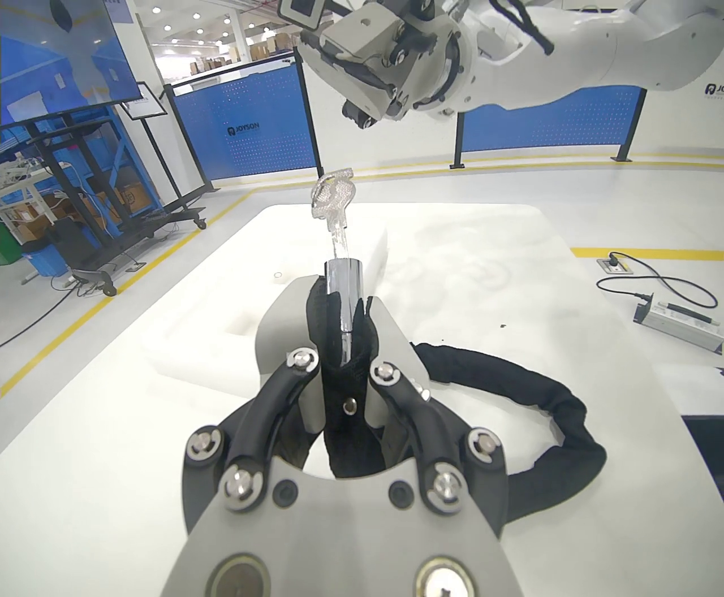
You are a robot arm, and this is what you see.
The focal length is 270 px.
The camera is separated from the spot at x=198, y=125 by 2.99 metres.
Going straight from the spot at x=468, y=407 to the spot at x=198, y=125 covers 3.91 metres.
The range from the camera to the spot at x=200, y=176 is 3.40 metres.
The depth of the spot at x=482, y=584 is 0.04 metres.
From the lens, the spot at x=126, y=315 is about 1.50 metres away.
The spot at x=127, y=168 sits 2.45 metres from the camera.
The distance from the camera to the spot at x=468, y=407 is 0.23 metres.
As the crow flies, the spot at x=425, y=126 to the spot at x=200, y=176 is 2.77 metres.
